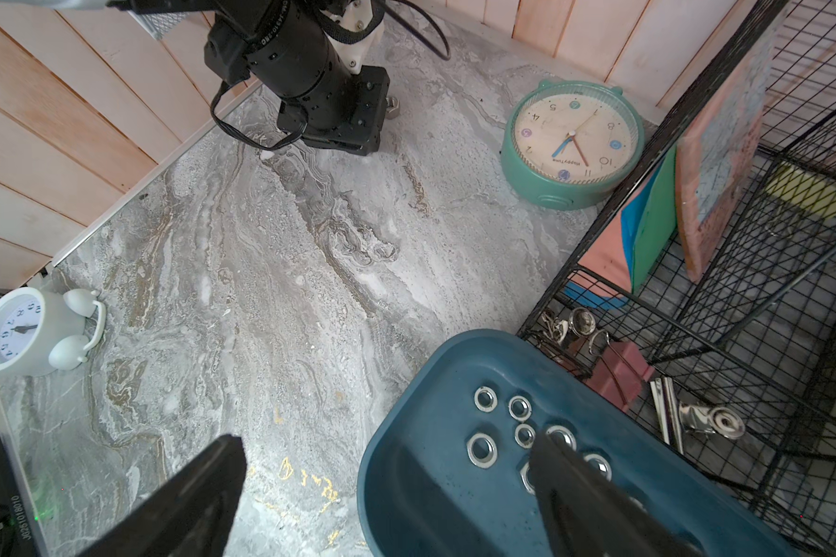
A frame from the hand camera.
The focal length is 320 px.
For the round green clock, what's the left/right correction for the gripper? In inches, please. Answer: Right 7.0 inches.
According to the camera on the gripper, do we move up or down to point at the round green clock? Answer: Up.
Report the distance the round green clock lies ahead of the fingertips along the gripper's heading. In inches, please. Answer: 10.6 inches.
